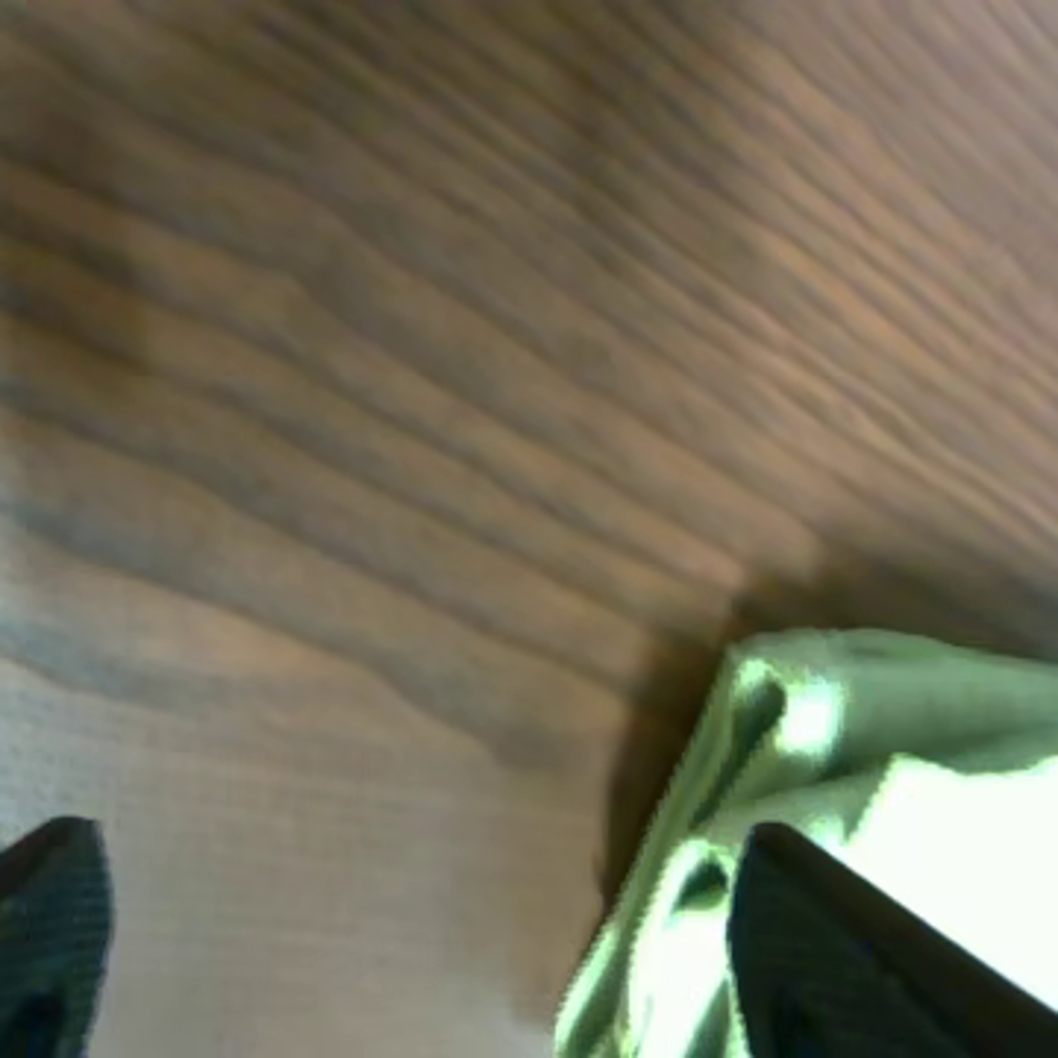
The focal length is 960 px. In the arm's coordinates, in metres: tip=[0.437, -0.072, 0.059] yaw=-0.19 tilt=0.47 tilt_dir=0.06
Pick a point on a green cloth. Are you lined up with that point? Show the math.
Green cloth: pixel (980, 774)
Going straight down, the gripper lands at: (219, 614)
Offset right in the image ≈ 0.125 m
Offset up in the image ≈ -0.034 m
Image right, in the arm's axes = (cos(yaw), sin(yaw)) = (cos(-0.19), sin(-0.19)) = (0.982, -0.189)
Image up, in the arm's axes = (-sin(yaw), cos(yaw)) = (0.189, 0.982)
Move = offset right × image right + offset up × image up = 0.125 × (0.982, -0.189) + (-0.034) × (0.189, 0.982) = (0.116, -0.057) m
Goal = tip + move = (0.437, -0.072) + (0.116, -0.057) = (0.553, -0.129) m
Distance to move = √(0.116² + (-0.057)²) = 0.129 m
Lined up (within 0.02 m)? 0.129 ≥ 0.02, so no
